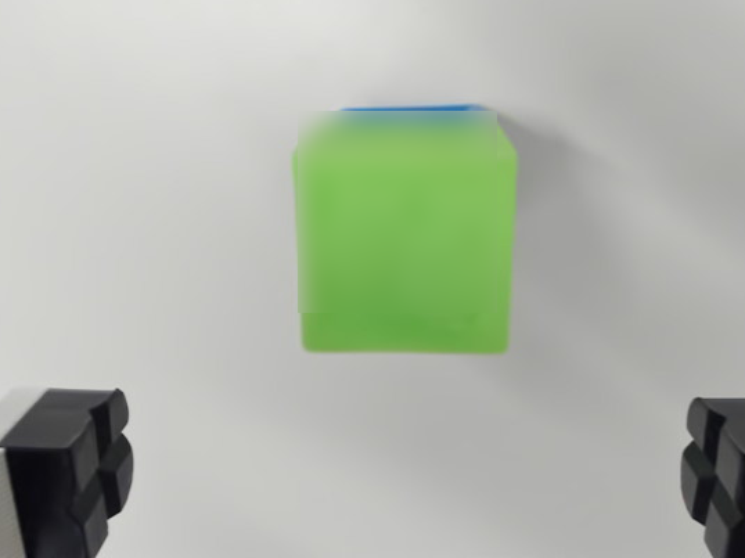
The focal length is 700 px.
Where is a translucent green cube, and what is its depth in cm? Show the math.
Position in the image: (406, 191)
Endpoints: (298, 229), (513, 229)
Size in pixels = 513 − 298 = 215 px
Real size ≈ 5.3 cm
Distance = focal length × real size ÷ size in pixels = 700 × 5.3 ÷ 215 = 17.3 cm
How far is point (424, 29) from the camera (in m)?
0.26
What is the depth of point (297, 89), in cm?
26.7
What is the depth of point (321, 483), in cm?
31.8
